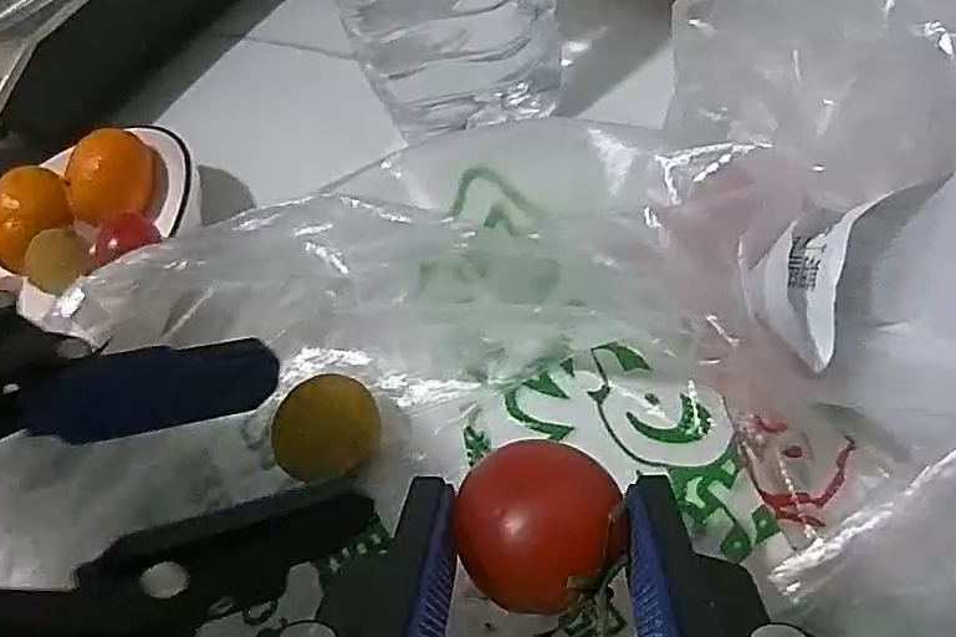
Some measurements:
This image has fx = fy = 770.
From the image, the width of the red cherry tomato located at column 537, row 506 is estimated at 0.025m.
